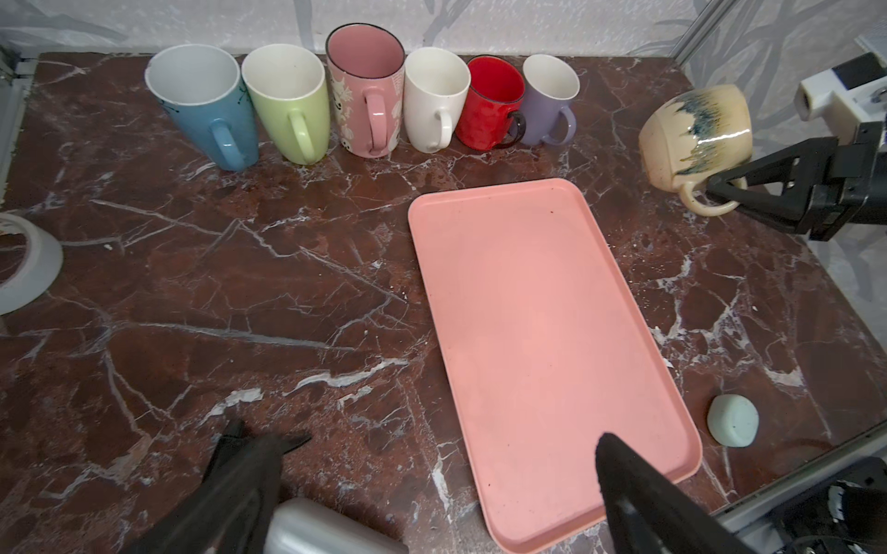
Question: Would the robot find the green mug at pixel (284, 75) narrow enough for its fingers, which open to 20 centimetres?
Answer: Yep

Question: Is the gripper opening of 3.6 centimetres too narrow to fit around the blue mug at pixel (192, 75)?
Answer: Yep

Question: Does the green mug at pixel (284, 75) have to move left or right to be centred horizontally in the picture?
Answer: Right

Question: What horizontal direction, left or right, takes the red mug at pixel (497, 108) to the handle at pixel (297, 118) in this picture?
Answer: Left

